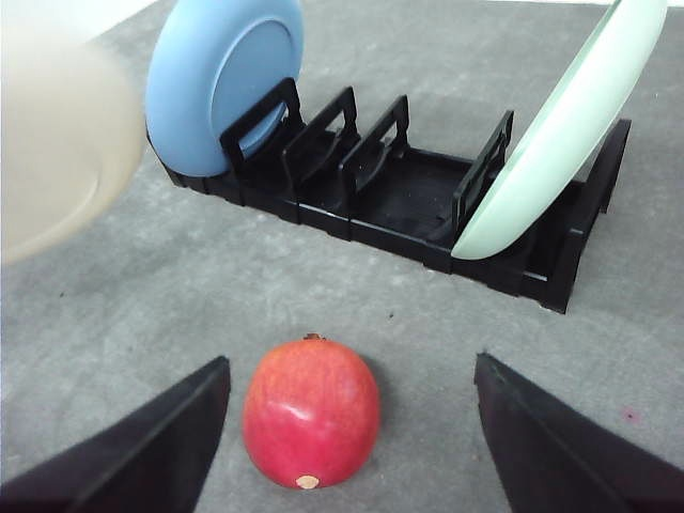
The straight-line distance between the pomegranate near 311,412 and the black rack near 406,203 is 22.6 centimeters.
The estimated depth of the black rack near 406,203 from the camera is 42.0 centimeters.
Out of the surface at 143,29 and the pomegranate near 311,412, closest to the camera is the pomegranate near 311,412.
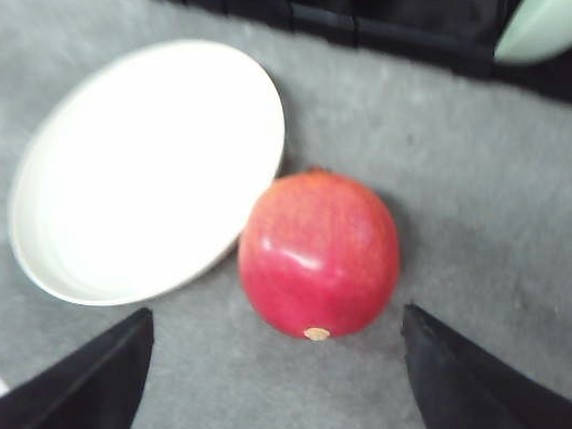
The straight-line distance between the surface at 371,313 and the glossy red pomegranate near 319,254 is 4.0 centimeters.
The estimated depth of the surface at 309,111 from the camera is 32.8 centimeters.
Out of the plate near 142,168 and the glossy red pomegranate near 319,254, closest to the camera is the glossy red pomegranate.
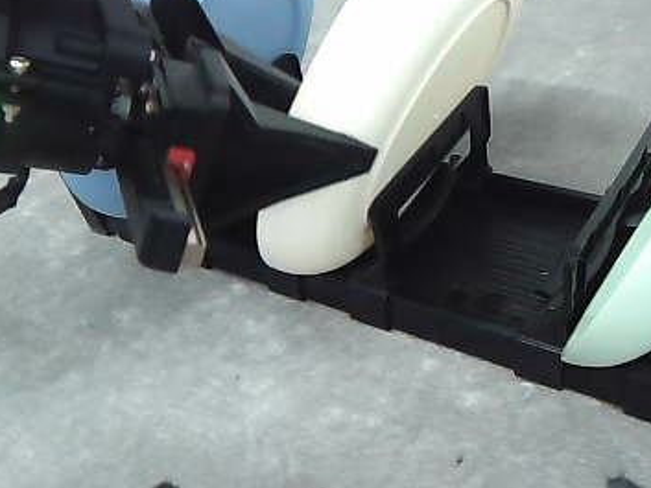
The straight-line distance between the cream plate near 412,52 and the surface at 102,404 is 23.3 centimeters.
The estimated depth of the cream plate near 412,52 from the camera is 31.2 centimeters.
